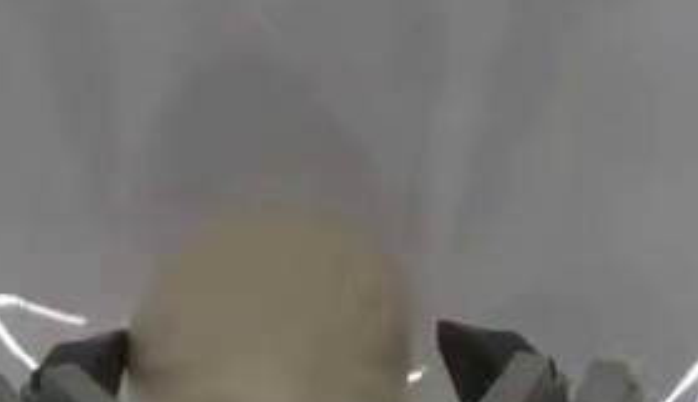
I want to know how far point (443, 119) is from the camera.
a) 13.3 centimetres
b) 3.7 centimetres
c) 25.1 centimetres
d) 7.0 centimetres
c
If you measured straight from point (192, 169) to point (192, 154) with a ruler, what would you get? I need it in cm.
0.4 centimetres.
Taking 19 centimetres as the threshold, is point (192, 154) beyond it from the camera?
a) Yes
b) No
a
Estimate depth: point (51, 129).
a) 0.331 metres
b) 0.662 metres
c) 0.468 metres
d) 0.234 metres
d
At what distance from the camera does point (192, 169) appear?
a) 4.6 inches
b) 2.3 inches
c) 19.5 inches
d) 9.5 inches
d
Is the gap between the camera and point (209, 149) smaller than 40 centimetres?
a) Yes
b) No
a
